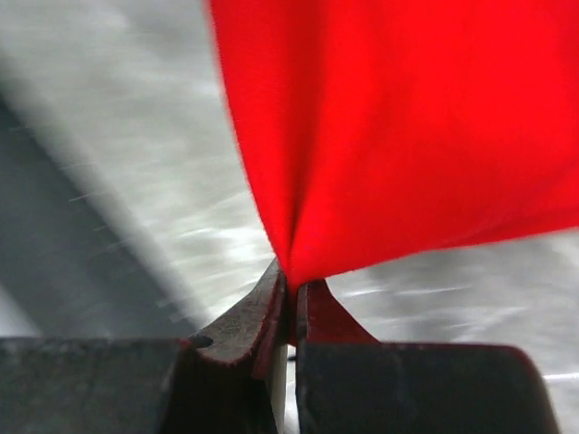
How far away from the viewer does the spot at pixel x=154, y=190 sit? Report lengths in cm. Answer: 22.4 cm
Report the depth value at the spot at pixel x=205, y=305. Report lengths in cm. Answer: 23.8 cm
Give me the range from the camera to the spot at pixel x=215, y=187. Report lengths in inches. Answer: 8.3 in
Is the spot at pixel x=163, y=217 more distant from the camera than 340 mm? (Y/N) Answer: N
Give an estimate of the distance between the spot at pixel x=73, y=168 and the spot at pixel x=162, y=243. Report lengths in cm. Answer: 6.6 cm
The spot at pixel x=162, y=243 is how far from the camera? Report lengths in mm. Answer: 234 mm
